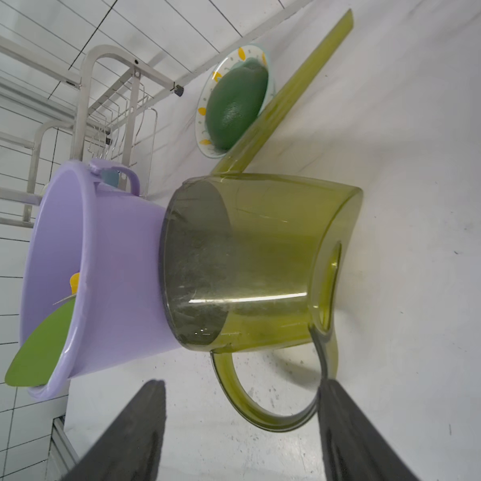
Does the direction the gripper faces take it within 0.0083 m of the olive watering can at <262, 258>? No
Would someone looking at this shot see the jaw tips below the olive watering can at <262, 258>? Yes
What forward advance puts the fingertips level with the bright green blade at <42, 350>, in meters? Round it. Roughly 0.11 m
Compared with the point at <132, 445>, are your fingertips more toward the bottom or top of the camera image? Top
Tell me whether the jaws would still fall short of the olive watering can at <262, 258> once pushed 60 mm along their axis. Yes
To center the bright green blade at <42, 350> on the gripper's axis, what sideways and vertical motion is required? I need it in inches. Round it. Left by 7 in / down by 4 in
